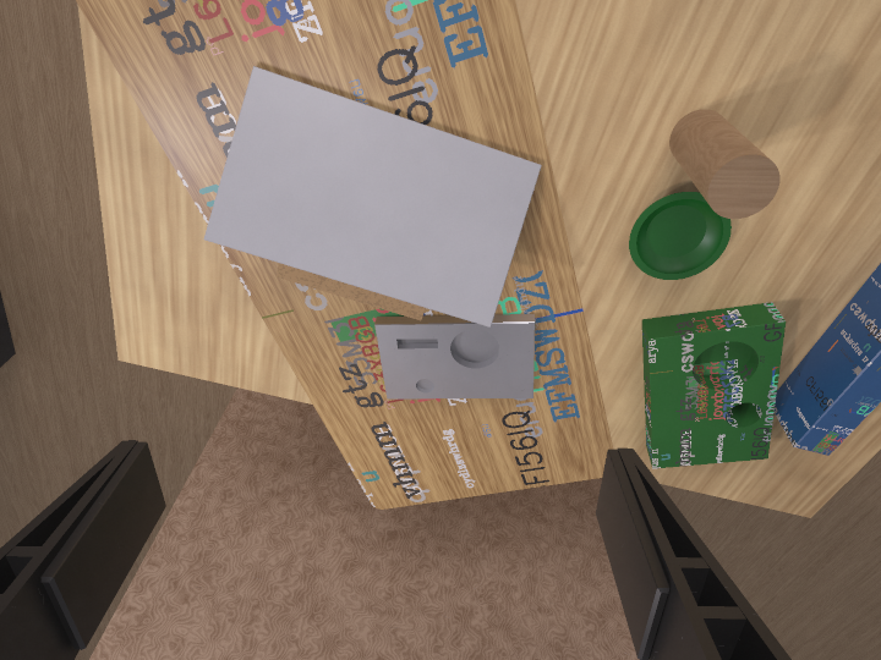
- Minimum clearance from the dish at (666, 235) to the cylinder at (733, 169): 0.012 metres
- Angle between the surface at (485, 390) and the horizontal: 0°
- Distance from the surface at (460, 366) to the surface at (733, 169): 0.220 metres
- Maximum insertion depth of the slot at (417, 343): 0.006 metres
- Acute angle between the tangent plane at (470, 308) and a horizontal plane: 32°
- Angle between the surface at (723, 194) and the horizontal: 0°
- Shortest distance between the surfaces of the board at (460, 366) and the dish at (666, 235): 0.074 metres
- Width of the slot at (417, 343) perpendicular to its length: 0.008 metres
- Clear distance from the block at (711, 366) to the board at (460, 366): 0.072 metres
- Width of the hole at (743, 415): 0.024 metres
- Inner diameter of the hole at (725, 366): 0.041 metres
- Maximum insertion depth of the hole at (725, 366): 0.012 metres
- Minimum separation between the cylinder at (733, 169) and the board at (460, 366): 0.130 metres
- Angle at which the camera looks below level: 54°
